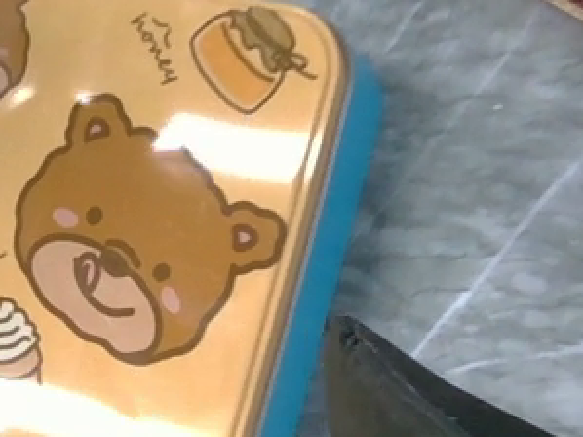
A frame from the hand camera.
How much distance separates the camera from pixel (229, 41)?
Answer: 25.3 cm
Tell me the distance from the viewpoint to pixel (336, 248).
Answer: 29.1 cm
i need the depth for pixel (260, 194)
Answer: 24.8 cm
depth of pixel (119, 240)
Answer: 26.0 cm
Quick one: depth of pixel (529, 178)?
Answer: 29.4 cm
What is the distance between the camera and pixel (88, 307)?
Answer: 26.2 cm
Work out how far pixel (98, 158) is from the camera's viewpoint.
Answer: 26.3 cm
